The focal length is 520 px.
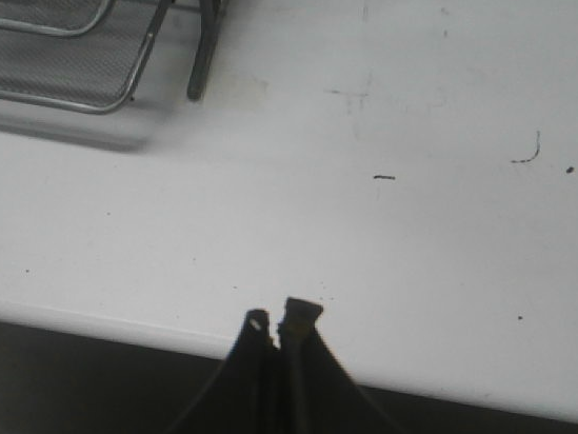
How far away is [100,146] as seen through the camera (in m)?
0.372

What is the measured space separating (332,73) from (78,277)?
0.792 ft

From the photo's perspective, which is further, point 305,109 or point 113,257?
point 305,109

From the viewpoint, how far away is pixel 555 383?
1.011 ft

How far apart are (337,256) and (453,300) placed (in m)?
0.076

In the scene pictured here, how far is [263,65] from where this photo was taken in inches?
16.22

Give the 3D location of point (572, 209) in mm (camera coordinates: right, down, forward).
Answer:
(190, -5, 359)

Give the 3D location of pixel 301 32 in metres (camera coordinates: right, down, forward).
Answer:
(0.010, -0.153, 0.428)

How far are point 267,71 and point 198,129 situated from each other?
7.6cm

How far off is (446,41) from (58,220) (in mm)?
328

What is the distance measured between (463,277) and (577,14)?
267mm

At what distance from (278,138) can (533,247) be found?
0.612 ft

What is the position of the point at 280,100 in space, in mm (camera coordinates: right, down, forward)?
(-7, -89, 397)

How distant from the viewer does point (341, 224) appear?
351mm

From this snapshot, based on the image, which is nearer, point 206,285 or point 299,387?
point 299,387

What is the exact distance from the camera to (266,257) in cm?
33.9

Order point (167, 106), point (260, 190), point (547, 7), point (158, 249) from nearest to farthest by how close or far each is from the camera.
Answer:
point (158, 249)
point (260, 190)
point (167, 106)
point (547, 7)

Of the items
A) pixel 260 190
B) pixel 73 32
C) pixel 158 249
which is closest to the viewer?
pixel 73 32

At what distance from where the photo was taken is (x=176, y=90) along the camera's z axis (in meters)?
0.398

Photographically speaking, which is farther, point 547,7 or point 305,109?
point 547,7

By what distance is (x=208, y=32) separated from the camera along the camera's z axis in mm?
405

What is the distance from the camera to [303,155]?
1.231 ft

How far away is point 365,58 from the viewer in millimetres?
417
